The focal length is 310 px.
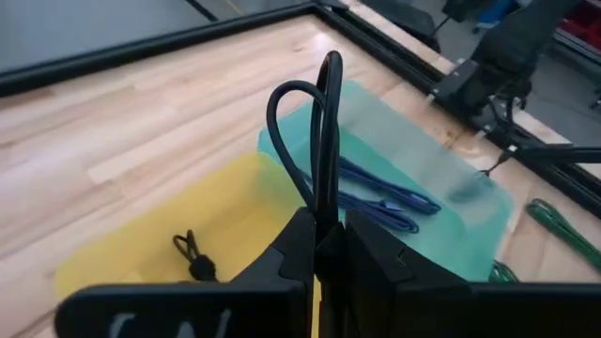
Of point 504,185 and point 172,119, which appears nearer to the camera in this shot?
point 172,119

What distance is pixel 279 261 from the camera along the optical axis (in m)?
0.068

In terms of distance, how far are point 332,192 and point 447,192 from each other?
35.5cm

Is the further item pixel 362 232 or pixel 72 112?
pixel 72 112

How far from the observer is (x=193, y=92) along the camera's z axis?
410 mm

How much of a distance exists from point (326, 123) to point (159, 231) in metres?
0.241

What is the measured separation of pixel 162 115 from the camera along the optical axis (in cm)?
37.3

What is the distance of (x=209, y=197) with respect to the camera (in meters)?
0.316

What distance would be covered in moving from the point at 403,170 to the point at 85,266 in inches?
14.87

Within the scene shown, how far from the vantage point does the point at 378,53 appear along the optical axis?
23.59 inches

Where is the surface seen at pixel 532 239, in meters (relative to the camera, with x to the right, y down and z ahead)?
(0.320, 0.095, 0.419)

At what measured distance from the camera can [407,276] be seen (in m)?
0.061

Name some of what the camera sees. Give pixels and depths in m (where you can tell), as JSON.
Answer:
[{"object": "coil", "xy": [327, 221], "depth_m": 0.103}, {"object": "coiled black cable", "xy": [319, 131]}]

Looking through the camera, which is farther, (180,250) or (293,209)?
(293,209)

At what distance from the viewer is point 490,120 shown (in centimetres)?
53.0

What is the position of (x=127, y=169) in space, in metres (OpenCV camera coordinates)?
(-0.184, -0.003, 0.316)

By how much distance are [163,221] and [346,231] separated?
0.250m

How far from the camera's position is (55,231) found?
10.34 inches
